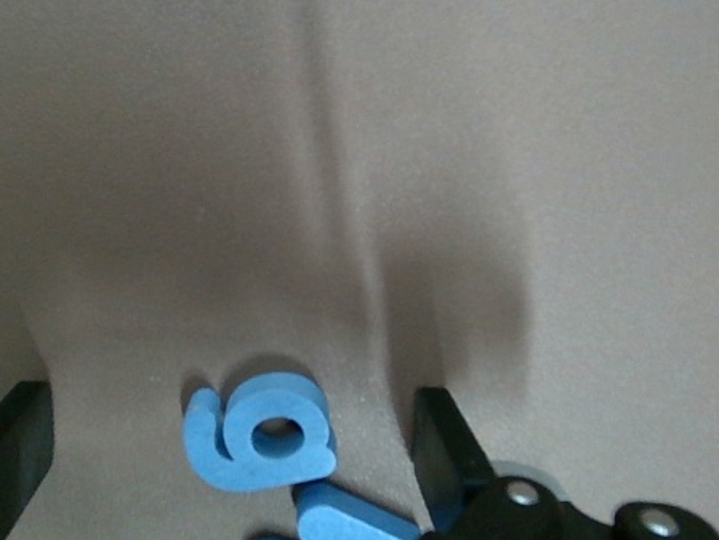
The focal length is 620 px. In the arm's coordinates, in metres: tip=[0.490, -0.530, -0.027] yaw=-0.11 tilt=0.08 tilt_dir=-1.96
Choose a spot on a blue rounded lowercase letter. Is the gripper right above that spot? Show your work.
Blue rounded lowercase letter: pixel (261, 433)
Spot straight below the gripper: (235, 417)
Gap right in the picture ≈ 0.008 m
Gap up in the picture ≈ 0.008 m, ignoring height (the point only appears below the landing spot because of the viewpoint)
Picture right, in the arm's axes = (cos(yaw), sin(yaw)) = (cos(-0.11), sin(-0.11)) = (0.994, -0.110)
Picture up, in the arm's axes = (-sin(yaw), cos(yaw)) = (0.110, 0.994)
Move = gap right × picture right + gap up × picture up = 0.008 × (0.994, -0.110) + 0.008 × (0.110, 0.994) = (0.009, 0.007) m
Goal = tip + move = (0.490, -0.530) + (0.009, 0.007) = (0.499, -0.523) m
Distance to move = √(0.009² + 0.007²) = 0.011 m
Lined up (within 0.02 m)? 0.011 < 0.02, so yes
